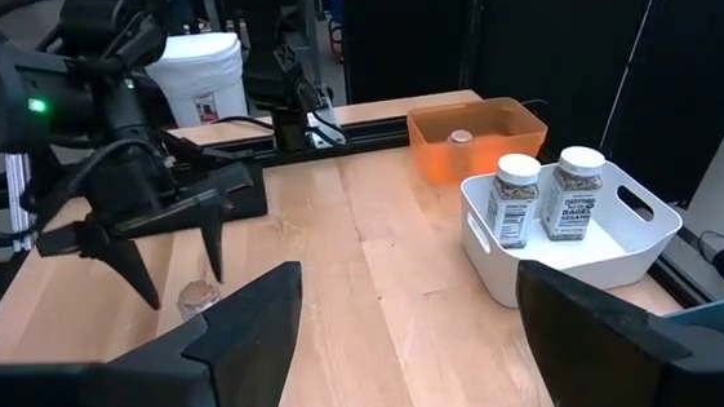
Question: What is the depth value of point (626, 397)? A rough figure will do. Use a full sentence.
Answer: Point (626, 397) sits 64mm from the camera.

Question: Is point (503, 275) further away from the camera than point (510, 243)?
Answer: nope

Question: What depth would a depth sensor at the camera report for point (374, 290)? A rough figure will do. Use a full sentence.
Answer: The distance from the camera to point (374, 290) is 462mm.

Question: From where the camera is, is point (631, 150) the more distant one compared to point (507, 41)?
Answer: yep

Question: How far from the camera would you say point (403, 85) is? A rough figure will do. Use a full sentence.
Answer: The picture puts point (403, 85) at a depth of 1410mm.

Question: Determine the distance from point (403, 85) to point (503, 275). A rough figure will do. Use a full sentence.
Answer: Between point (403, 85) and point (503, 275), the distance is 1104mm.

